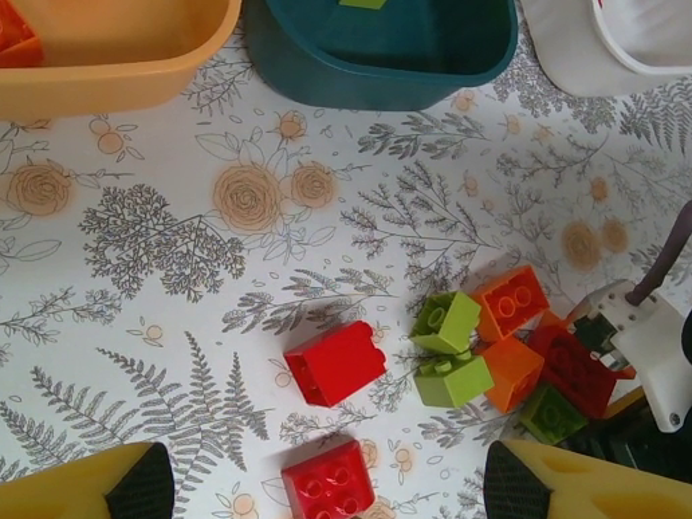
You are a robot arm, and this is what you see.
Prompt: At what distance from the camera does the lone red block at pixel <335, 361> appear? Answer in m.
Response: around 0.267 m

Prompt: Which sits closer to the camera, point <83, 81> or the red brick at pixel <331, 484>, in this frame?
Response: point <83, 81>

Prompt: Point <91, 144> is how far from the camera? Answer in m.
Response: around 0.265 m

Prompt: Looking at this photo, is point <260, 189> farther from the camera than point <162, 62>?
Response: yes

Prompt: Report the depth value at point <126, 126>. Answer in m.
Response: around 0.274 m

Prompt: Which is more close to camera, point <346, 286> or point <352, 79>?
Response: point <352, 79>

